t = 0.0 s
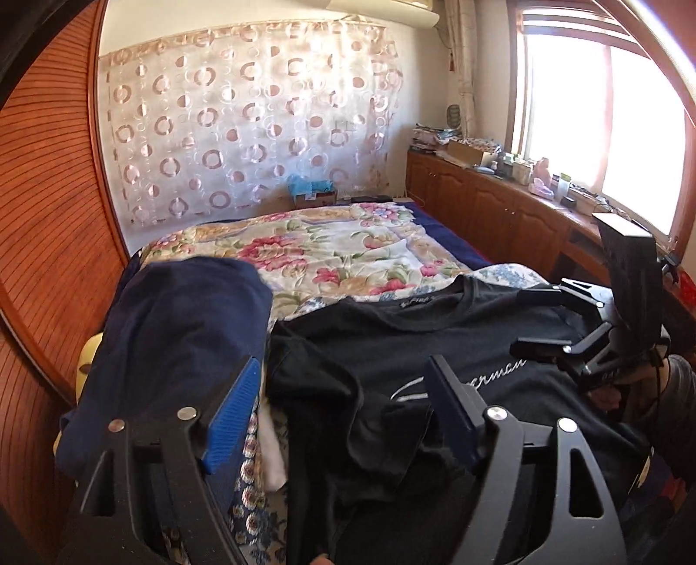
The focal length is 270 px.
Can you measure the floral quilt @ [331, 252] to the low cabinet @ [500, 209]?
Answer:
107.1 cm.
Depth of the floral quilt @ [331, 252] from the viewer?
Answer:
99.4 cm.
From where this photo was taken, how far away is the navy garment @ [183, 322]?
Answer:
19.2 cm.
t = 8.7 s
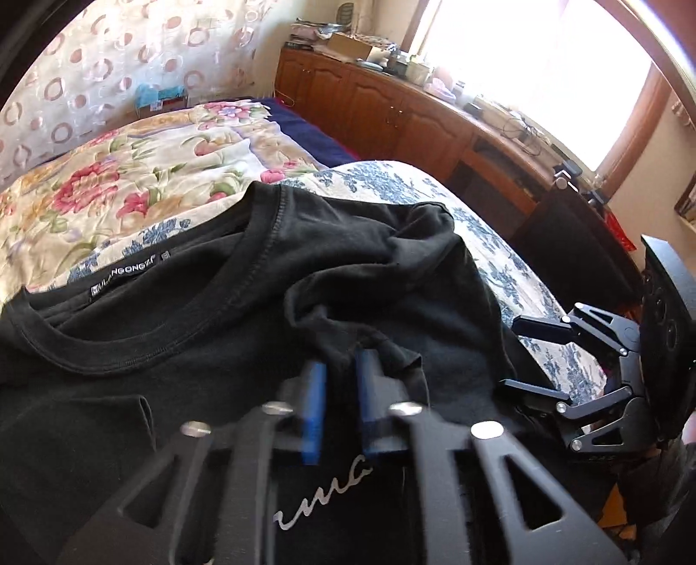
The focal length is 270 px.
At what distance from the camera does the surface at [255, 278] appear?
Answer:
13.5 cm.
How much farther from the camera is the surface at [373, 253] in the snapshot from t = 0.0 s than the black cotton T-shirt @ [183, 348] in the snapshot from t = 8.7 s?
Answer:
87.9 cm.
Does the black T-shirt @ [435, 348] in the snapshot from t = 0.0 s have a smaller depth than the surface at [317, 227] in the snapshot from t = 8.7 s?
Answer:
No.
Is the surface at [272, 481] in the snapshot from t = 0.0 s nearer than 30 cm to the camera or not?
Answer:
Yes.
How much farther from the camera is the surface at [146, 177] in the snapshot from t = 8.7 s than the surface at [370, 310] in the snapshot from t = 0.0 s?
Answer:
17.7 cm.
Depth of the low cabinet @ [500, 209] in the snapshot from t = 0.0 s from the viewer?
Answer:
131.9 cm.
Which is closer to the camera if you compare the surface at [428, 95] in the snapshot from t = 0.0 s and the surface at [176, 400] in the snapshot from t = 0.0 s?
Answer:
The surface at [176, 400] in the snapshot from t = 0.0 s.
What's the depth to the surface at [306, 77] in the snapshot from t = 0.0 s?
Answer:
136.1 cm.
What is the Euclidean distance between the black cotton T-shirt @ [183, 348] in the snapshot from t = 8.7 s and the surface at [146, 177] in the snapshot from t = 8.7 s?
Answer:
67.5 cm.
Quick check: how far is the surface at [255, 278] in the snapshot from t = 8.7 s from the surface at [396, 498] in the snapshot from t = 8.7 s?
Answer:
13.2 cm.
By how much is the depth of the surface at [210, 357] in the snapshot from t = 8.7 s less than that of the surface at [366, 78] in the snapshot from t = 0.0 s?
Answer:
135.7 cm.
